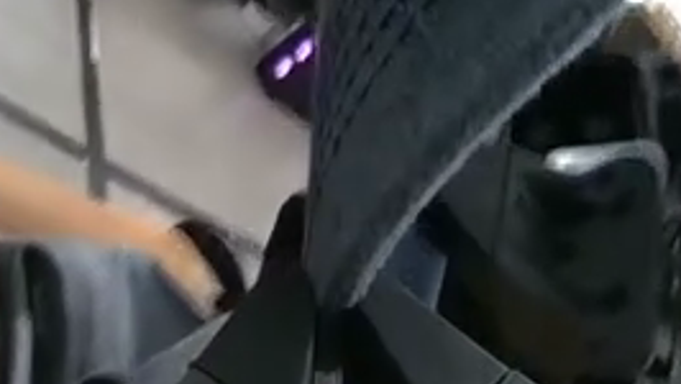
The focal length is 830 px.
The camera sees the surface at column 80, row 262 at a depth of 0.47 m.
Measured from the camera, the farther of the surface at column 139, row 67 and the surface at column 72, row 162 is the surface at column 139, row 67.
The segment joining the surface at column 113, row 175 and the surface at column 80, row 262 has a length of 1.86 m.
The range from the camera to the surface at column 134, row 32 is 2.85 m.
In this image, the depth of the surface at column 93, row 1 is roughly 2.71 m.
